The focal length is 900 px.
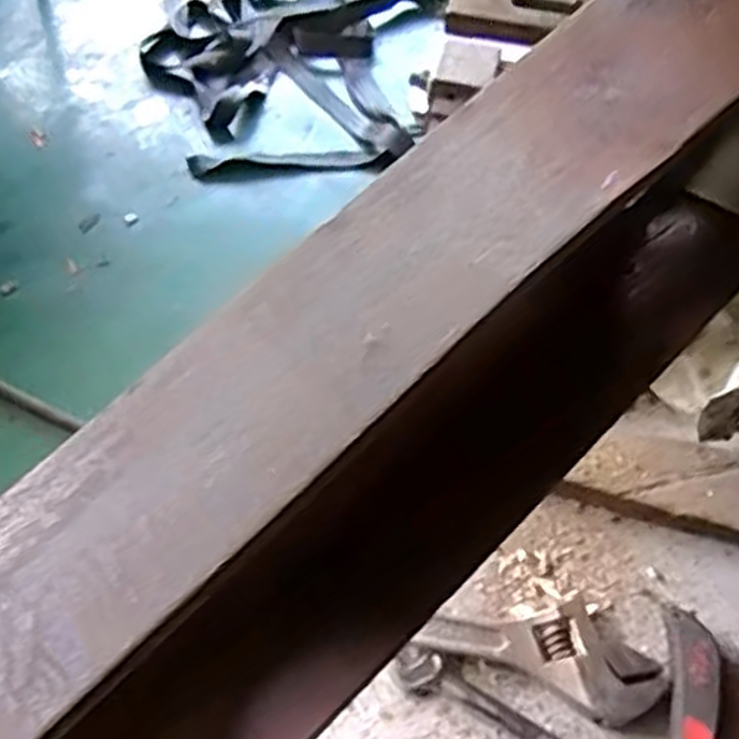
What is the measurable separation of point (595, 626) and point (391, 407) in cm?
57.2

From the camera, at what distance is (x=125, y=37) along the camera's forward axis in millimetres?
2032

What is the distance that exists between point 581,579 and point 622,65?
579 millimetres

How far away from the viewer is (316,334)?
0.181 metres

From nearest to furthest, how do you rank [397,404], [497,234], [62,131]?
[397,404] < [497,234] < [62,131]

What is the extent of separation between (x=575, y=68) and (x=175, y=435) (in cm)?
12.8

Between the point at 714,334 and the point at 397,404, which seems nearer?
the point at 397,404

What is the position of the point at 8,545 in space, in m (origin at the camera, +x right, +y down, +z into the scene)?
(-0.067, 0.033, 0.164)

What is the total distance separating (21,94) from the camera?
193.2 cm

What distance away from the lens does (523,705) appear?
26.28 inches

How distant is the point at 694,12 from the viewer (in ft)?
0.750

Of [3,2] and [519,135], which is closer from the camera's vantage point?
[519,135]

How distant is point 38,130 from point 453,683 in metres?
1.599

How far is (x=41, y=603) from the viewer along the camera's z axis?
155mm

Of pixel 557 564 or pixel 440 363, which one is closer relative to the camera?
pixel 440 363

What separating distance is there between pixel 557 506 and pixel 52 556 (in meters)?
0.649

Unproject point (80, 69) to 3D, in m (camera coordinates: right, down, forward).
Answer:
(-0.624, -0.640, 1.982)

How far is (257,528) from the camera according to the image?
15.7 cm

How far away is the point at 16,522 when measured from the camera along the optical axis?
6.57 inches

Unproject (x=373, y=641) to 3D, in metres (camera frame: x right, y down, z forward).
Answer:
(0.001, 0.074, 0.238)

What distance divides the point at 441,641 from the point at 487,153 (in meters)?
0.544

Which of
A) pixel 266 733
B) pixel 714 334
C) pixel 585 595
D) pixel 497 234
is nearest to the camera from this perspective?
pixel 497 234

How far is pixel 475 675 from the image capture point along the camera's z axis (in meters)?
0.677
